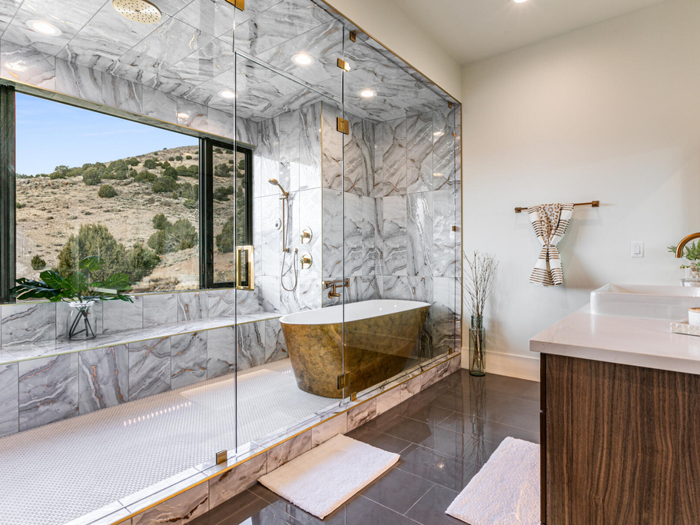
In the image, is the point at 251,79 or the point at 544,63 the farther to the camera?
the point at 544,63

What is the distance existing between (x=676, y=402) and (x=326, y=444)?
69.1 inches

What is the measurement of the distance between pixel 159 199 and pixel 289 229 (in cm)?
160

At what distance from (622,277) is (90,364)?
3.99m

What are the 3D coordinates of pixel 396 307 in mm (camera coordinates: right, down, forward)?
(372, 359, 3007)

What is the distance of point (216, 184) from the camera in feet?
6.73

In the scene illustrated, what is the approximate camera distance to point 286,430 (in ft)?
6.90

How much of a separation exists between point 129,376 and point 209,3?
8.04 ft

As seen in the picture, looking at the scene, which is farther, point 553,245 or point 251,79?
point 553,245

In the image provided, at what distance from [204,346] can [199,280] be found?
19.5 inches

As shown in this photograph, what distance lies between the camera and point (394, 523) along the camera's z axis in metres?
1.56

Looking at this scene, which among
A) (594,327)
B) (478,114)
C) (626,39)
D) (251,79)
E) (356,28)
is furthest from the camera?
(478,114)

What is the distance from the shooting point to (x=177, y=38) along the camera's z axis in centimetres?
229

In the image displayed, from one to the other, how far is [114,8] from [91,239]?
5.33 feet

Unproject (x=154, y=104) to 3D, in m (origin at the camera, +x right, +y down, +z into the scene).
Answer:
(-1.53, -1.24, 2.97)

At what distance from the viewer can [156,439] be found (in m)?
2.22

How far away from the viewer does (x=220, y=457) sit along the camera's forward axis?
5.86 feet

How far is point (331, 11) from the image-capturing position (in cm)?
228

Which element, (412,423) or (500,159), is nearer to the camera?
(412,423)

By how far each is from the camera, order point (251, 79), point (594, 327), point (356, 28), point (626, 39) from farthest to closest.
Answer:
point (626, 39) → point (356, 28) → point (251, 79) → point (594, 327)

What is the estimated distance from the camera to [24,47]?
2.44 meters

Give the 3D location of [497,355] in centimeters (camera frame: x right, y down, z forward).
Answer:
(141, 89, 355)

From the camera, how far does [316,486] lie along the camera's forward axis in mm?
1810
